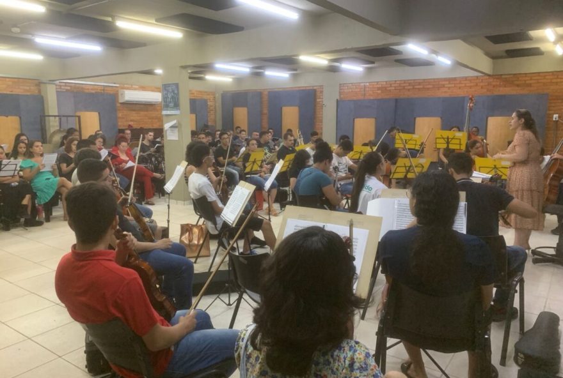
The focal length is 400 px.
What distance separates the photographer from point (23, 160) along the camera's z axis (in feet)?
18.8

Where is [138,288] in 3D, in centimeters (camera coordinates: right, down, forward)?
(-51, 36, 144)

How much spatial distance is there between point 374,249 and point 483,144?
6606mm

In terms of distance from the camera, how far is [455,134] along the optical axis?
7.75 m

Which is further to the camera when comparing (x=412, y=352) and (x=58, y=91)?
(x=58, y=91)

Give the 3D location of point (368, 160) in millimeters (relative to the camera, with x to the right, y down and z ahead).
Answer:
(769, -252, 3568)

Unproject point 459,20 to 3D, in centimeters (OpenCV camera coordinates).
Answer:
(198, -188, 448)

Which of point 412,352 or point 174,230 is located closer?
point 412,352

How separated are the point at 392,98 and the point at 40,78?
30.4ft

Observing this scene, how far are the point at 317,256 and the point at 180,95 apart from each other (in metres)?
6.67

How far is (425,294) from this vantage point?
5.89 feet

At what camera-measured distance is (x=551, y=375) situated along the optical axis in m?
1.58

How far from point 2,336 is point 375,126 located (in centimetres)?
1027

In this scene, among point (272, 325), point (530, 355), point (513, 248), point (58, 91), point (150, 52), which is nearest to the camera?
point (272, 325)

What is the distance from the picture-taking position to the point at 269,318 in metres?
1.01

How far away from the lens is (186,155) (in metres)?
4.31

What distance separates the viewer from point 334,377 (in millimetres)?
1005

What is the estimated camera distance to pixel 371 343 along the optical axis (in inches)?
108

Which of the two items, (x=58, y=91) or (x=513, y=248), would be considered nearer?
(x=513, y=248)

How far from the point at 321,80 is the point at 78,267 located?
38.5 feet

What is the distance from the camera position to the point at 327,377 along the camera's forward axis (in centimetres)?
101

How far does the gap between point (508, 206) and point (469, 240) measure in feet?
3.36

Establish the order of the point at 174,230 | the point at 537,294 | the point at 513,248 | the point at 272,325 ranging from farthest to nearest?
1. the point at 174,230
2. the point at 537,294
3. the point at 513,248
4. the point at 272,325
